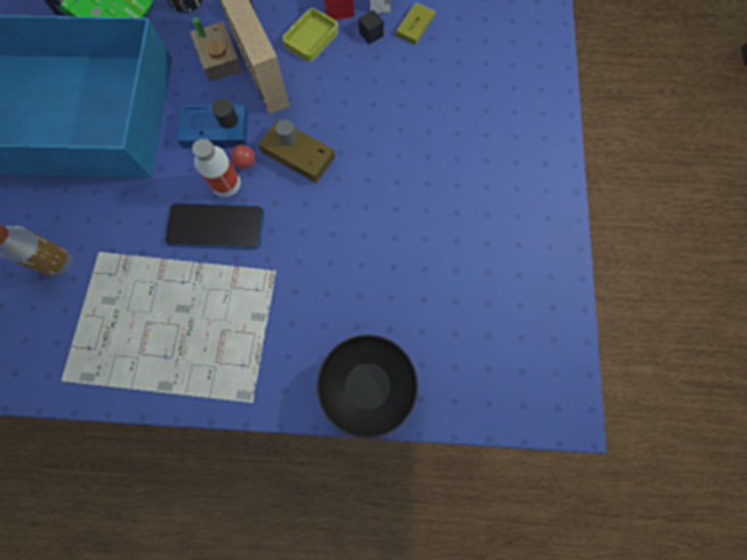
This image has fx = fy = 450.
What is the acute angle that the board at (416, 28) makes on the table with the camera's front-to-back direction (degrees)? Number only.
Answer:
29
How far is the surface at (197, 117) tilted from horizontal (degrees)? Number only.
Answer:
6
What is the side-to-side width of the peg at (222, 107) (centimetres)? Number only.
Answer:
3.6
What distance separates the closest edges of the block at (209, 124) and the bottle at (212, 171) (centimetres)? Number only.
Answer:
4.6
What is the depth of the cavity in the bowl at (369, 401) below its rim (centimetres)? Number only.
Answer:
4.7
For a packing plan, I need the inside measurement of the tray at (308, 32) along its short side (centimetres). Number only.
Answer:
6.2
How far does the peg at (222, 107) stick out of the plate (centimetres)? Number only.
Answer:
3.5
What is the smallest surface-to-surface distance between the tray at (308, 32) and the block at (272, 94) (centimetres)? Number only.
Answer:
4.1
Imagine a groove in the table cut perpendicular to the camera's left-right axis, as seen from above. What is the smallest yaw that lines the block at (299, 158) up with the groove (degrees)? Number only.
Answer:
60
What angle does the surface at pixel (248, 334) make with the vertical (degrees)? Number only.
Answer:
90
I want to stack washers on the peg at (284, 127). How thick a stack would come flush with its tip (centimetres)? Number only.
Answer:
3.2
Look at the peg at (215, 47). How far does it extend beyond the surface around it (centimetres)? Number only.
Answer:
1.0
